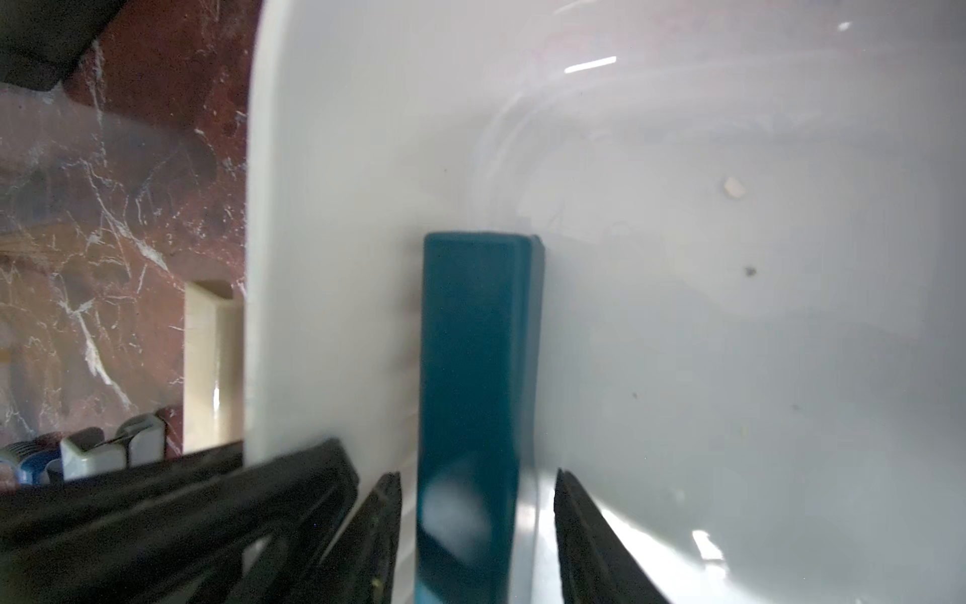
the teal stick at pixel x=475, y=339 camera range: 7.8 cm
vertical error from the gripper's centerline to the teal stick at pixel x=475, y=339, wrist view: up 4.5 cm
